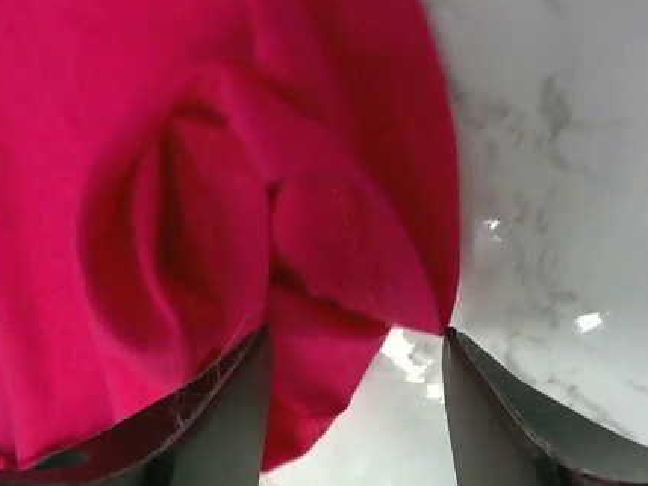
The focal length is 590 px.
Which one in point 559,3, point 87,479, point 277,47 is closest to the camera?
point 87,479

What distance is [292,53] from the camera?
0.13 metres

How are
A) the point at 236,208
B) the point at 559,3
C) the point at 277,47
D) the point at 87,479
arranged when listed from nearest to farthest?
1. the point at 87,479
2. the point at 559,3
3. the point at 277,47
4. the point at 236,208

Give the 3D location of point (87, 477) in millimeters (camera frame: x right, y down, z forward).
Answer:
(-26, 26, 66)

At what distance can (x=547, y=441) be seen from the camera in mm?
77

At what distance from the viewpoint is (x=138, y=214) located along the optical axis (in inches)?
6.37

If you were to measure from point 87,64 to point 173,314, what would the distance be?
0.237 feet

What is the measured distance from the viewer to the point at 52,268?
223 millimetres

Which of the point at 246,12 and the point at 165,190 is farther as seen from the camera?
the point at 165,190

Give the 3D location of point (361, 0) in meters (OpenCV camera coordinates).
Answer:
(0.008, -0.050, 0.124)

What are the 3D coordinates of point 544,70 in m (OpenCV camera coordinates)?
(0.044, -0.035, 0.117)

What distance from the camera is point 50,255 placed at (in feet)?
0.72

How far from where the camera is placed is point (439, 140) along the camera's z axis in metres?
0.13

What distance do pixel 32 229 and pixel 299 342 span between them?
11.5 cm

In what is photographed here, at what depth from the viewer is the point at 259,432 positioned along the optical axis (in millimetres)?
129

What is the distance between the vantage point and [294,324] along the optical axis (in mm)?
158

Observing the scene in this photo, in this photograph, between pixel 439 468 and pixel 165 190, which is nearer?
pixel 165 190

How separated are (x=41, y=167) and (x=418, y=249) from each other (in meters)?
0.13

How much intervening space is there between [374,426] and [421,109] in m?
0.11

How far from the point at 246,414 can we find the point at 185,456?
0.04 m

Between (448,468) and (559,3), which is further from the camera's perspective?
(448,468)

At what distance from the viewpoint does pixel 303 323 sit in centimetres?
15.8

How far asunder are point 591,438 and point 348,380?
94 millimetres
